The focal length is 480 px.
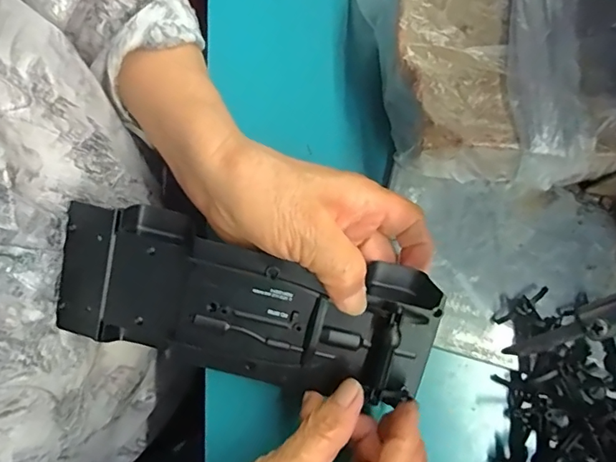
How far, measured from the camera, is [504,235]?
297 millimetres

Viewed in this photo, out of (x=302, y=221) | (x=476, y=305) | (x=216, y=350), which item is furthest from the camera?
(x=476, y=305)

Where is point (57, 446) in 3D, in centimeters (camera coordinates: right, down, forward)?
(-13.5, 11.5, 26.1)

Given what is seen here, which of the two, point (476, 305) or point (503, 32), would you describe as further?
point (476, 305)

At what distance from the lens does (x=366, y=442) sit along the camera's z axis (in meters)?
0.25

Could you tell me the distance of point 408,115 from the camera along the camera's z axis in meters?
0.27

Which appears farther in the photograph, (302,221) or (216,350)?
(216,350)

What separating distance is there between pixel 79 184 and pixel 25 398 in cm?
10.8

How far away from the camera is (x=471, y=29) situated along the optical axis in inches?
10.16

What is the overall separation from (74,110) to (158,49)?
0.06m

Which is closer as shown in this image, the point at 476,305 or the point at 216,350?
the point at 216,350

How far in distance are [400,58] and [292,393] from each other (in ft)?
0.62

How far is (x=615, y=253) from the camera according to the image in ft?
0.96

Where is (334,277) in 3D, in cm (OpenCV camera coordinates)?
(1.2, 2.2, 22.5)

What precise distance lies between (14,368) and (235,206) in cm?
12.3

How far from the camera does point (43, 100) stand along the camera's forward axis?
236mm

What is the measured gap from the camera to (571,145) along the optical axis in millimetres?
245

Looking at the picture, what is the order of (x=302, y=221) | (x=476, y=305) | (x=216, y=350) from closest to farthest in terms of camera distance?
(x=302, y=221), (x=216, y=350), (x=476, y=305)

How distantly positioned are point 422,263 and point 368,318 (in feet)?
0.14

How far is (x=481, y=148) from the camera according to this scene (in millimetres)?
254

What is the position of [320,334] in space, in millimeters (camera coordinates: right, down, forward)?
(7, 53, 250)

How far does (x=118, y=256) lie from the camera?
0.25 m

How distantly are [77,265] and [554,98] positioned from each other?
0.853ft
